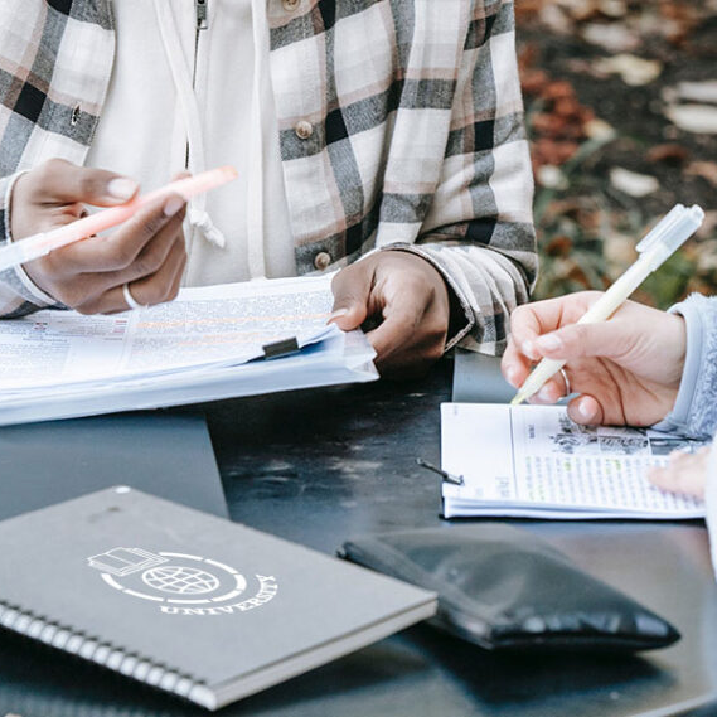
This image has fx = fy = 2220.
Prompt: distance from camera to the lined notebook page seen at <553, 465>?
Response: 4.3ft

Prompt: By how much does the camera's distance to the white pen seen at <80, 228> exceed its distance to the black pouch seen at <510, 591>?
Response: 1.0ft

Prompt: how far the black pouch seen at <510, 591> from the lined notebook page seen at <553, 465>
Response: 0.8ft

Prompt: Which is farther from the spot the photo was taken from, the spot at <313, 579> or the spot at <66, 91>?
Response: the spot at <66, 91>

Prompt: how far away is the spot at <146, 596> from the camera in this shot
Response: 3.5ft

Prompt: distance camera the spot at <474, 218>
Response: 5.9ft

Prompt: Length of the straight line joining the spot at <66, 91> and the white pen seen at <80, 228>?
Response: 1.1ft

